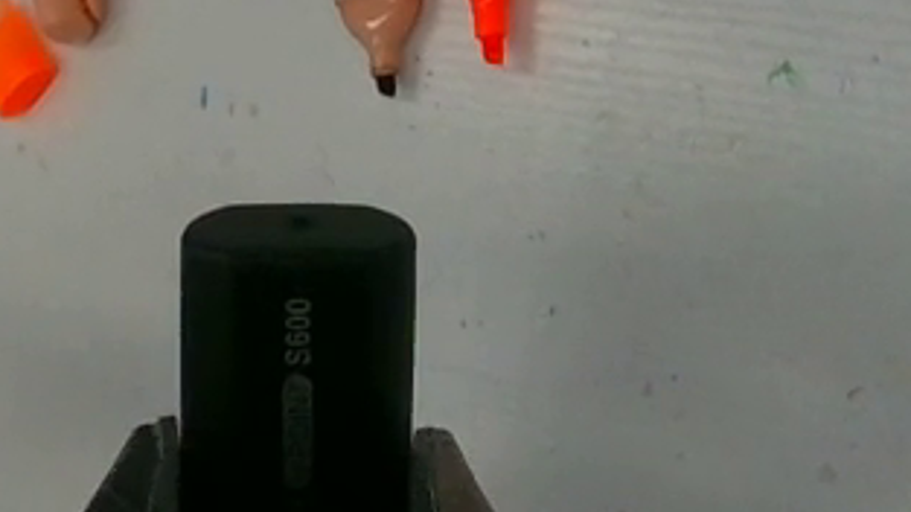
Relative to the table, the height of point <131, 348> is 0 millimeters.
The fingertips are 140 millimeters off the table.
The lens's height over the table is 263 millimeters.
